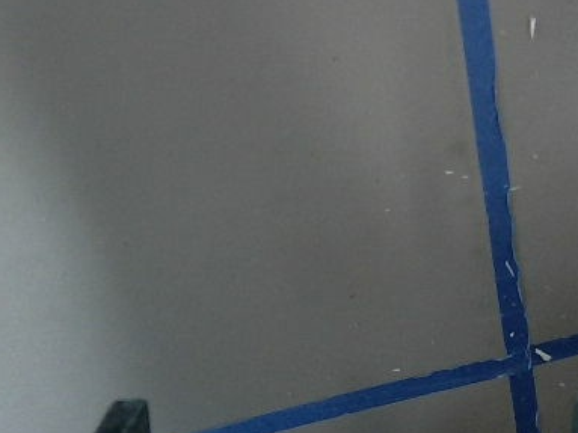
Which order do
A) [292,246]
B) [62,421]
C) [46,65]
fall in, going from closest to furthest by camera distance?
[46,65] < [292,246] < [62,421]

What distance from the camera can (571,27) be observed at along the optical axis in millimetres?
225

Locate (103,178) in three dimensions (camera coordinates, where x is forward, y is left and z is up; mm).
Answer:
(235, 61, 12)

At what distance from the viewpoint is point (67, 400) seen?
0.265 m

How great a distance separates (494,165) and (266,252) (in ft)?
0.277

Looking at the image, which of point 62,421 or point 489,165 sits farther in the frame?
point 62,421

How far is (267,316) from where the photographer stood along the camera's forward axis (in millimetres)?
257

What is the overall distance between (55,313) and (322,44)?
0.131m

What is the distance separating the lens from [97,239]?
0.242 metres

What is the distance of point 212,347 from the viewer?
261 mm

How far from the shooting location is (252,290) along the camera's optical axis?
0.253 meters

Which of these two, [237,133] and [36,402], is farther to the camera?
[36,402]

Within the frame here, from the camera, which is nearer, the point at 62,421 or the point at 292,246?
the point at 292,246

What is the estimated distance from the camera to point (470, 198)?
24.5 cm

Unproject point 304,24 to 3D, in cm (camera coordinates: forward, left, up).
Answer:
(22.0, -0.5, 5.9)

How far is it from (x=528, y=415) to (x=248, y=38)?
0.605ft

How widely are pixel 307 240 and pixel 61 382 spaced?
0.348 ft

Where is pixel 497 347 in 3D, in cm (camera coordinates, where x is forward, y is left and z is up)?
(26.8, -8.0, -5.0)

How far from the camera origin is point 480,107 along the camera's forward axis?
0.233 meters

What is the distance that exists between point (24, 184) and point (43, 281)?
0.116 ft

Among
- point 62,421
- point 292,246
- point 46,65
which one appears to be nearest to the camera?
point 46,65

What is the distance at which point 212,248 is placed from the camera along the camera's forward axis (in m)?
0.246

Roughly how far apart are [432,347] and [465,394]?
0.027m
